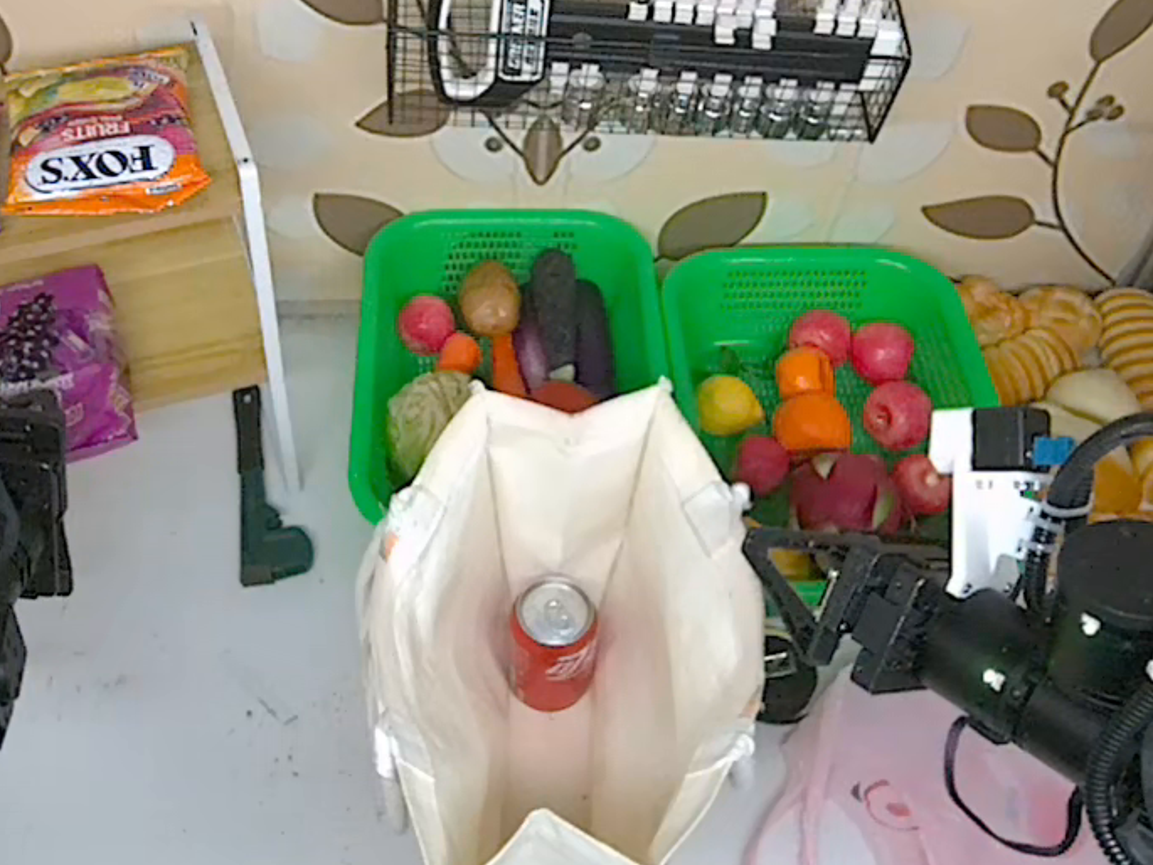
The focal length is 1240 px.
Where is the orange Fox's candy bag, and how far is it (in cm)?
(111, 135), 82.7 cm
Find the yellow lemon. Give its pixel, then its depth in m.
(727, 406), 1.094 m
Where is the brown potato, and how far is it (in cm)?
(492, 300), 113.7 cm
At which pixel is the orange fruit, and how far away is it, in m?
(810, 416), 1.074 m
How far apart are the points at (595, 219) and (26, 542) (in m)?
0.632
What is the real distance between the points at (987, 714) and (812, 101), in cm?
49.1
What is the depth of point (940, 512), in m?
1.031
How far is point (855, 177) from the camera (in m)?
1.143
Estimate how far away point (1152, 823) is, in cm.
48.7
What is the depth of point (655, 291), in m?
1.107
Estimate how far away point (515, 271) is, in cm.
118.9
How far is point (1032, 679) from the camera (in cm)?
55.3
